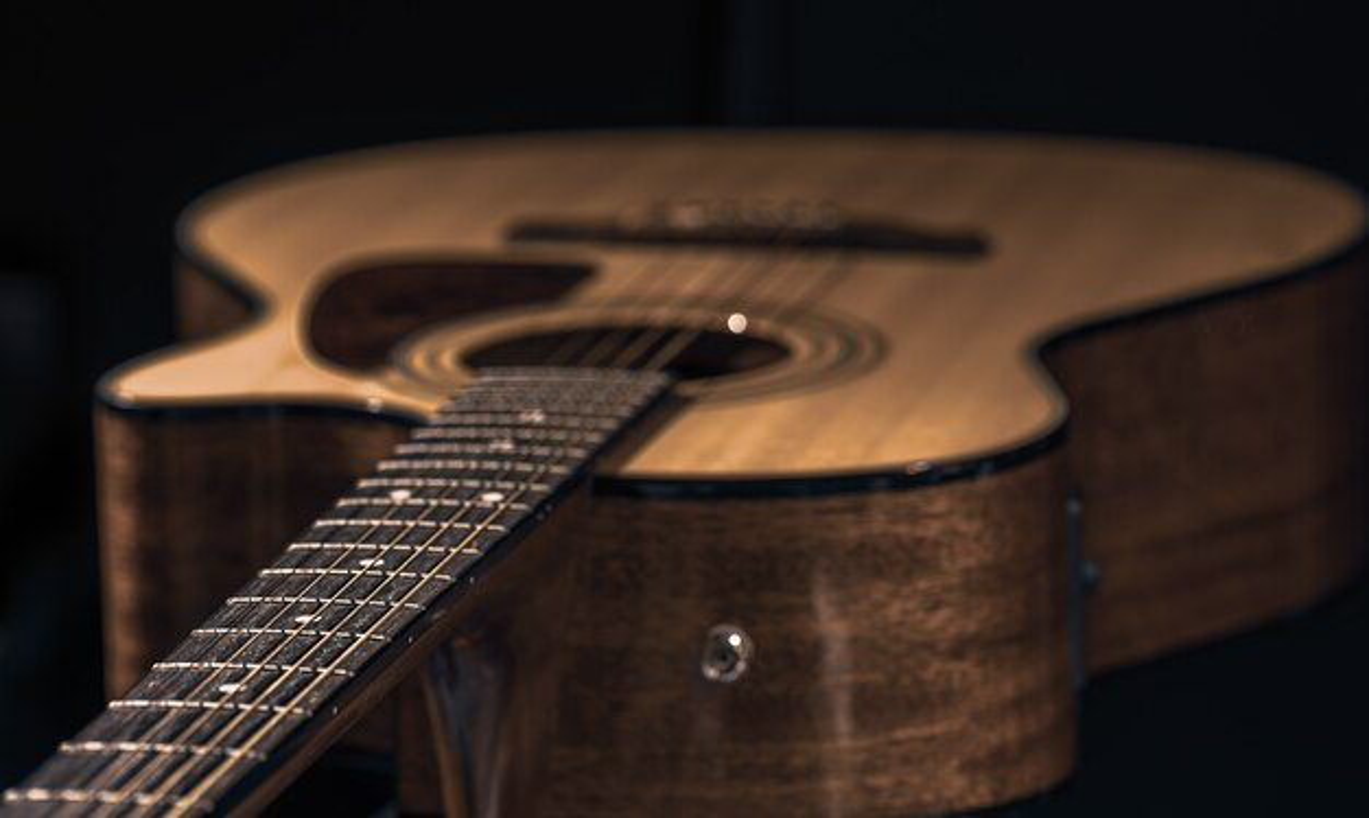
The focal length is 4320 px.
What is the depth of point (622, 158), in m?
1.58
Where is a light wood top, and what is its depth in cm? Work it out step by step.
Location: (910, 300)
Edge pixels: (106, 388), (1356, 239)
Apparent size = √((1356 − 106)² + (388 − 239)²) = 1259 px
Actual size ≈ 41.5 cm
Depth = focal length × actual size / apparent size = 4320 × 41.5 / 1259 = 142.4 cm
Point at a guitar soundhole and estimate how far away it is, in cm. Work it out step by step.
Location: (637, 351)
Edge pixels: (466, 353), (788, 353)
Apparent size = 788 − 466 = 322 px
Actual size ≈ 9.7 cm
Depth = focal length × actual size / apparent size = 4320 × 9.7 / 322 = 130.1 cm
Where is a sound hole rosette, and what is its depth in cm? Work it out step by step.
Location: (781, 329)
Edge pixels: (396, 346), (882, 346)
Apparent size = 882 − 396 = 486 px
Actual size ≈ 14.5 cm
Depth = focal length × actual size / apparent size = 4320 × 14.5 / 486 = 128.9 cm
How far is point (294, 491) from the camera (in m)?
1.22
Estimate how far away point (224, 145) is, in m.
1.80
